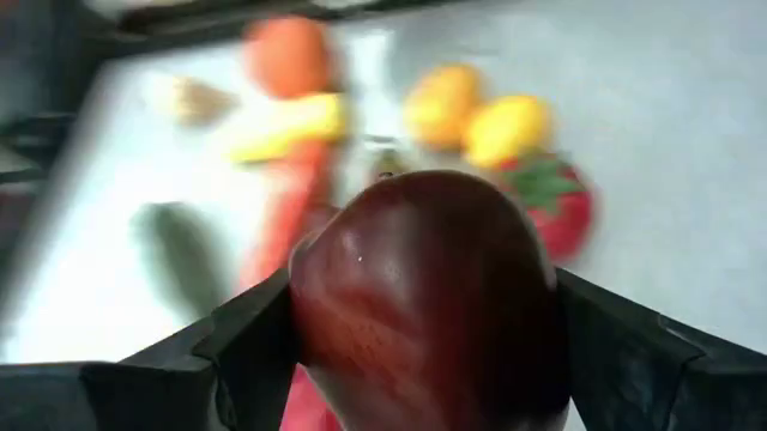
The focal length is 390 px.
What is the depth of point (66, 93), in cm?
42.0
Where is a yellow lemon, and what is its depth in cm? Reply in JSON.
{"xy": [509, 126], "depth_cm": 24.9}
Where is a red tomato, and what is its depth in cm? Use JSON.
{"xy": [542, 180], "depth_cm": 20.9}
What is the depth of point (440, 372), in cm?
6.9
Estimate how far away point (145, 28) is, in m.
0.452
